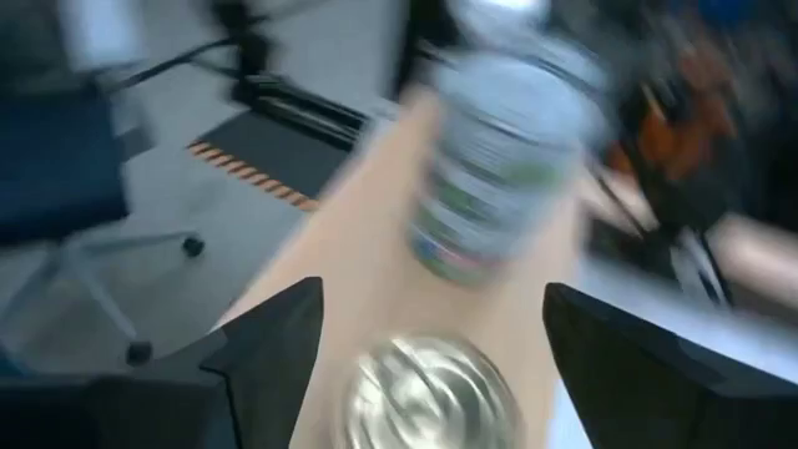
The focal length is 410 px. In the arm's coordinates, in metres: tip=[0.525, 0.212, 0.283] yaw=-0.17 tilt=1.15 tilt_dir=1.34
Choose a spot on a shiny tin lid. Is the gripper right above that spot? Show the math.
Shiny tin lid: pixel (429, 393)
Going straight down, the gripper lands at: (398, 416)
Gap right in the picture: about 0.014 m
Gap up in the picture: about 0.009 m
Picture right, in the arm's axes = (cos(yaw), sin(yaw)) = (cos(-0.17), sin(-0.17)) = (0.986, -0.169)
Picture up, in the arm's axes = (-sin(yaw), cos(yaw)) = (0.169, 0.986)
Move = gap right * picture right + gap up * picture up = 0.014 * (0.986, -0.169) + 0.009 * (0.169, 0.986) = (0.015, 0.007) m
Goal = tip + move = (0.525, 0.212) + (0.015, 0.007) = (0.540, 0.219) m
Distance to move = sqrt(0.015^2 + 0.007^2) = 0.017 m
Lined up (within 0.02 m)? 0.017 < 0.02, so yes
